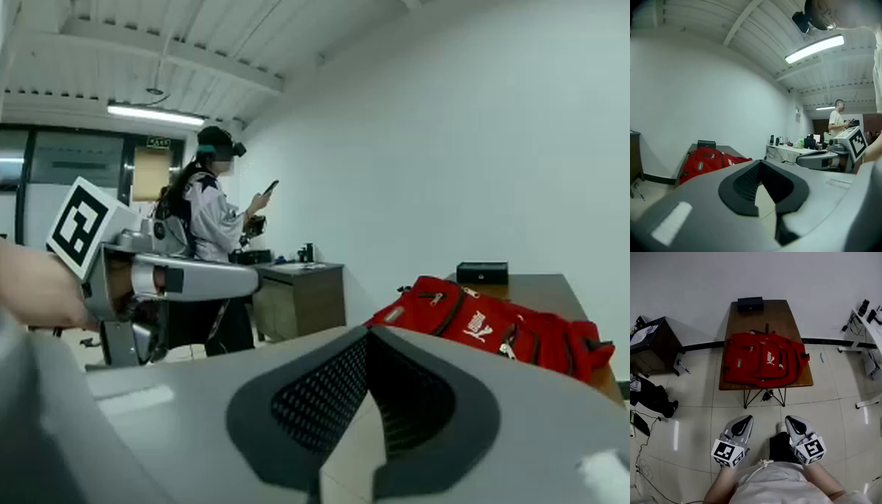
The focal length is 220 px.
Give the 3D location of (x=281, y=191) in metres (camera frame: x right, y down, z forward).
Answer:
(-0.416, -0.696, 2.625)

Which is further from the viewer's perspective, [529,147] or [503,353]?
[529,147]

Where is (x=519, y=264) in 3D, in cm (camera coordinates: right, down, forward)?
(101.8, 9.9, 83.9)

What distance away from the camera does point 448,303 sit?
1.456 feet

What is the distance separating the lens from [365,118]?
5.040ft

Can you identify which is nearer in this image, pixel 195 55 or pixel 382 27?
pixel 382 27

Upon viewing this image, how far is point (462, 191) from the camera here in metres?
1.035

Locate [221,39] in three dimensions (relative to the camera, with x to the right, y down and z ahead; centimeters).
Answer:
(-113.3, -213.6, 175.1)

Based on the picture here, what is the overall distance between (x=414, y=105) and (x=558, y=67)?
0.921 m

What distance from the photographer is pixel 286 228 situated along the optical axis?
2.565 meters

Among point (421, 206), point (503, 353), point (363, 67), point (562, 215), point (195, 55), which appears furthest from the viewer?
point (195, 55)

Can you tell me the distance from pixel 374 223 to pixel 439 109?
0.908 m

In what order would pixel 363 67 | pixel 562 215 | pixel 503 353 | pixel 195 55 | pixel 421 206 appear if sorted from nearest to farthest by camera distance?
pixel 503 353, pixel 562 215, pixel 421 206, pixel 363 67, pixel 195 55

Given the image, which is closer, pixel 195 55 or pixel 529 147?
pixel 529 147

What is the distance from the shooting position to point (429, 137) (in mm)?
1147

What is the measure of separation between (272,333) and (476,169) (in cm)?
204.7

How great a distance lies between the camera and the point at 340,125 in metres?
1.766

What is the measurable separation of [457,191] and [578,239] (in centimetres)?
70.0

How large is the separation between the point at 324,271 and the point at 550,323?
1.524 m

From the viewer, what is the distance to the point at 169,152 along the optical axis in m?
3.594

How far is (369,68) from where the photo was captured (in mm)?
1440

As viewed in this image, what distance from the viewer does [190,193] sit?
40.99 inches

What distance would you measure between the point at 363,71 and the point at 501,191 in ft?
4.912
